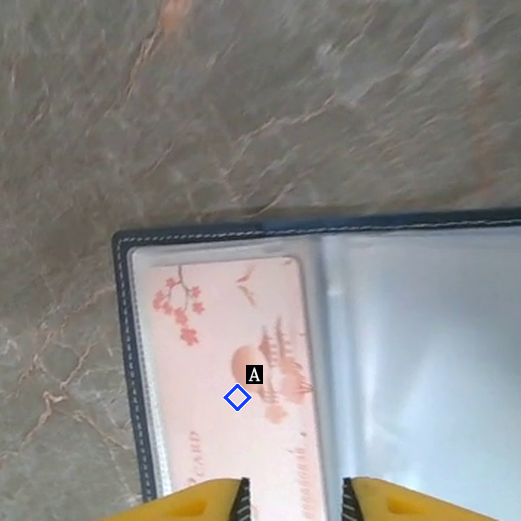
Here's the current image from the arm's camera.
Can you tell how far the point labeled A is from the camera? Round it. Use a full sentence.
Judging by eye, the point labeled A is 16cm from the camera.
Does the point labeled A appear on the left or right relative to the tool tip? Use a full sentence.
To line up with the point labeled A, the gripper must shift left.
